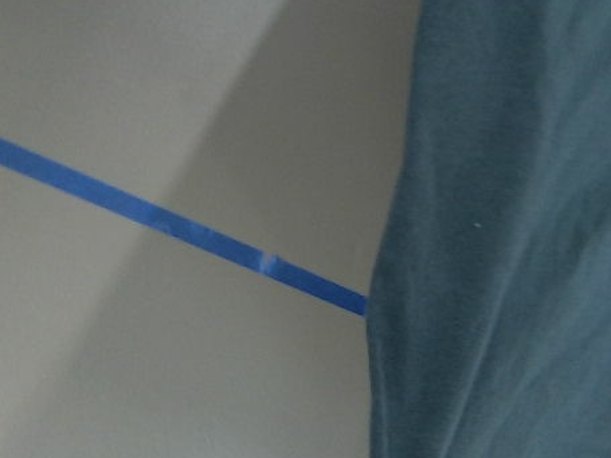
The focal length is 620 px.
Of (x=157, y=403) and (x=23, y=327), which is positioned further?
(x=157, y=403)

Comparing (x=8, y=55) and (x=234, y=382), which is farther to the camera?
(x=234, y=382)

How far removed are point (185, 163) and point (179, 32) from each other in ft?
0.181

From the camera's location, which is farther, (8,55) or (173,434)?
(173,434)

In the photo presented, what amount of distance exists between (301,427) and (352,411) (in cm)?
2.7

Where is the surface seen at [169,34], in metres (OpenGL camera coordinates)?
(-0.057, 0.082, -0.264)

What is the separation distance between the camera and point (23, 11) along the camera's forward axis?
0.248m

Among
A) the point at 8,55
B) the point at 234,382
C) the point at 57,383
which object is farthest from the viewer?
the point at 234,382

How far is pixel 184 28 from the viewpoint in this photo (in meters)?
0.265

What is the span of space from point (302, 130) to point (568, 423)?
19.9 cm

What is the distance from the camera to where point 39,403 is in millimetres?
275

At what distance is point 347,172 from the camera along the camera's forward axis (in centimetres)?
29.4

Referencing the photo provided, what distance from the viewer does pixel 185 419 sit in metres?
0.294

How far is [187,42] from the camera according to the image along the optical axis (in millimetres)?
266

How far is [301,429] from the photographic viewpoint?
0.310 m

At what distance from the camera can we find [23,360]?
0.886ft

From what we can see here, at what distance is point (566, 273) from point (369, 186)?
0.328 feet

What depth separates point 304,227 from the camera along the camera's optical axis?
293 mm

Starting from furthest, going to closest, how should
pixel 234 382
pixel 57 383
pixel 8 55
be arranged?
pixel 234 382 → pixel 57 383 → pixel 8 55

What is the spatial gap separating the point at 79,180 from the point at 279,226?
0.088 meters

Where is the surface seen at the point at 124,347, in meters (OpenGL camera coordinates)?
(-0.080, -0.052, -0.280)

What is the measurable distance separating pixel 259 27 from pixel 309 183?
0.073 meters

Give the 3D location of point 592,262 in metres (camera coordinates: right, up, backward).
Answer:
(0.137, -0.016, -0.294)
